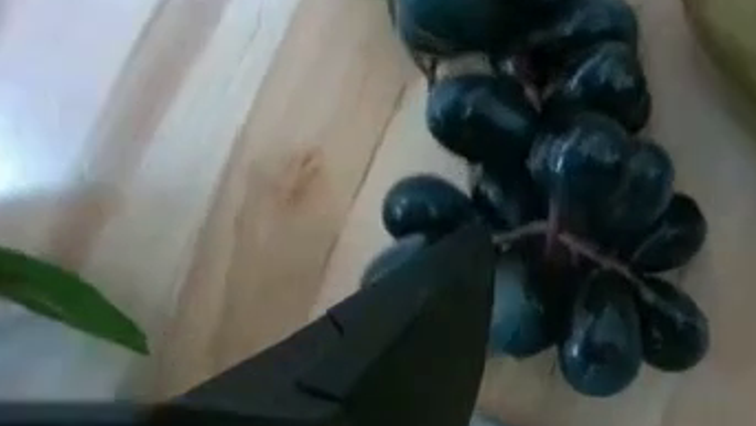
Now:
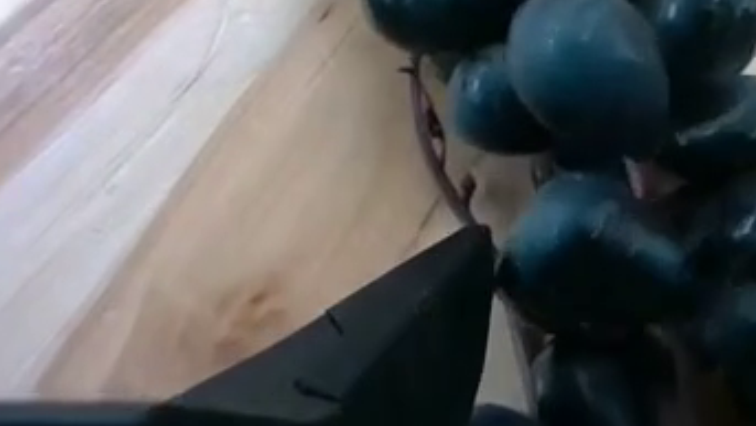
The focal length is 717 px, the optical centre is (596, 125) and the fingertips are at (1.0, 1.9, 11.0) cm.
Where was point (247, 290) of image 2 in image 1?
[300, 157]
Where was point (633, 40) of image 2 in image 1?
out of view
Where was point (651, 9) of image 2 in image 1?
out of view
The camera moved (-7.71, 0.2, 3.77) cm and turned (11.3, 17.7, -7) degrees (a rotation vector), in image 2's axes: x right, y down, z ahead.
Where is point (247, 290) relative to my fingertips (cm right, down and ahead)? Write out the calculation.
Same point in image 1: (300, 157)
Lens distortion: small
Without the rotation = (300, 157) rotated by (-11.3, -17.7, 7) degrees = (-34, 264)
Disparity in x = -34 - 247 = -281 px
Pixels from centre = -34 - 596 = -630 px
Depth = (focal length * move right - pixels from centre * move ahead) / disparity = (717 * (-7.71) - (-630) * 3.77) / (-281) = (-5528.07 - (-2375.1)) / (-281) = -3152.97 / (-281) = 11.2 cm
Right of the camera = (x - centre x) * depth / focal length = (247 - 596) * 11.2 / 717 = -5.5 cm
Down from the camera = (y - centre y) * depth / focal length = (290 - 125) * 11.2 / 717 = 2.6 cm
From the fingertips = (right, down, depth) - fingertips = (-5.5, 2.6, 11.2) - (1.0, 1.9, 11.0) = (-6.5, 0.7, 0.2) cm
If I closed now, would that point be between the fingertips? no
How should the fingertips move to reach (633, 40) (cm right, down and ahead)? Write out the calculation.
Same point in image 1: out of view, so can't triangulate
Estimated depth ~ 9.0 cm
Right of the camera = (x - centre x) * depth / focal length = (633 - 596) * 9.0 / 717 = 0.5 cm
Down from the camera = (y - centre y) * depth / focal length = (40 - 125) * 9.0 / 717 = -1.1 cm
From the fingertips = (right, down, depth) - fingertips = (0.5, -1.1, 9.0) - (1.0, 1.9, 11.0) = (-0.5, -3.0, -2.0) cm
If I closed now, would that point be between the fingertips? no
